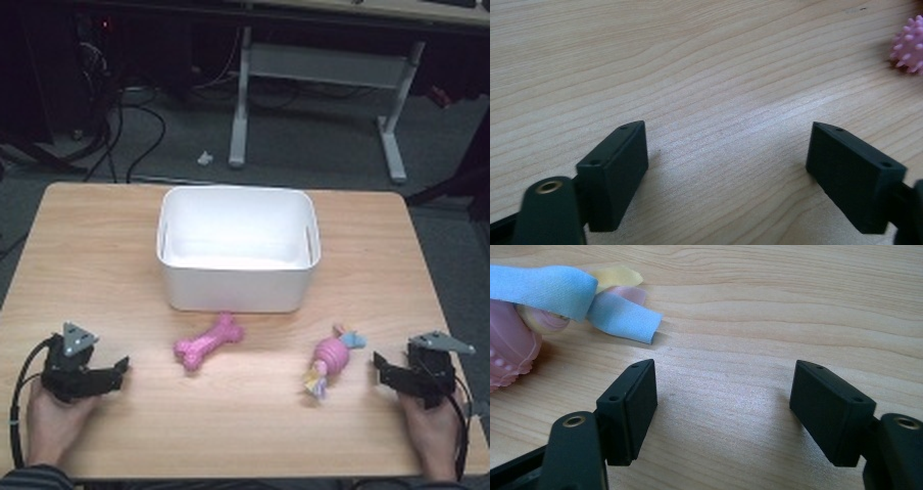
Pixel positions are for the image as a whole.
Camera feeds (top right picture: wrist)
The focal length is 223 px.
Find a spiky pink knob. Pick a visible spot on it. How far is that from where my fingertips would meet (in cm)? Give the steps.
Where the fingertips would meet: pixel (725, 137), depth ≈ 11.4 cm
Spiky pink knob: pixel (909, 46), depth ≈ 12.0 cm
Ahead = object depth − fingertip depth = 12.0 − 11.4 = 0.6 cm
Right of the fingertips ≈ 10.1 cm
Down from the fingertips ≈ -4.9 cm
Total distance = √(ahead² + right² + down²) = √(0.6² + 10.1² + (-4.9)²) = 11.2 cm
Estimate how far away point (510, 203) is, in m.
0.095
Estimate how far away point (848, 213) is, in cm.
7.1
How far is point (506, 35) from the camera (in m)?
0.146
